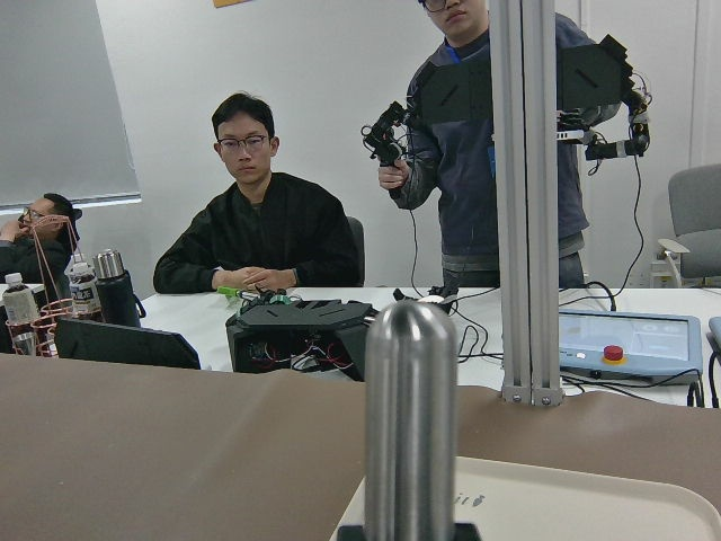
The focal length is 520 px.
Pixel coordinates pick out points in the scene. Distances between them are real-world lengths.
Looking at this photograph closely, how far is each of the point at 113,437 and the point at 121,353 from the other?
1.024 ft

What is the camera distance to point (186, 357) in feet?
2.856

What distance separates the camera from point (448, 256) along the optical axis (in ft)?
5.337

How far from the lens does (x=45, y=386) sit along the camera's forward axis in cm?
84.6

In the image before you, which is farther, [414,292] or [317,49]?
[317,49]

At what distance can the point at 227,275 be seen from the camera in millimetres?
1569

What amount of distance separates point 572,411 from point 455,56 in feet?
3.751

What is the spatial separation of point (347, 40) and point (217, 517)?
2.365m

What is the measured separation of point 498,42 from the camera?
1.697 feet

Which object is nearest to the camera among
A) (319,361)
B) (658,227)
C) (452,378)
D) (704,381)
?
(452,378)

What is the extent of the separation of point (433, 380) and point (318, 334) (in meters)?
0.915

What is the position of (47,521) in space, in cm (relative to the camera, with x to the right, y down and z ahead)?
(-32.0, 25.7, 52.7)

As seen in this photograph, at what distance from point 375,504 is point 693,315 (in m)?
1.179

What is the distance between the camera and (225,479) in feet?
1.841

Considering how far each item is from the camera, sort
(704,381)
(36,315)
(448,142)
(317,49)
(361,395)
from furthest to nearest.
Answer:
(317,49), (448,142), (36,315), (704,381), (361,395)

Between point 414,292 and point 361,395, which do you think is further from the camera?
point 414,292

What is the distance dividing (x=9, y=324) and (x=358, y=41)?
1.928 meters

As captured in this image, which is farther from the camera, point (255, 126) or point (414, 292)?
point (255, 126)

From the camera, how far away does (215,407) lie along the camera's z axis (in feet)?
2.346

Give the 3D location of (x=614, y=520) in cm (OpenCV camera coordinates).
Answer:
(21.6, 21.5, 44.3)

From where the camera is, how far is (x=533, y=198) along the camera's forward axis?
21.84 inches

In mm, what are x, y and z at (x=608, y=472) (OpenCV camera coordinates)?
(237, 196, 500)

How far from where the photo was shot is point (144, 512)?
0.525 meters
